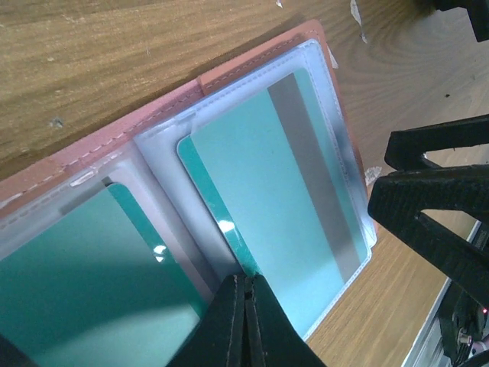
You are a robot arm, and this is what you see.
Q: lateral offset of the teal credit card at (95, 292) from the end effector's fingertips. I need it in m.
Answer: Left: 0.03 metres.
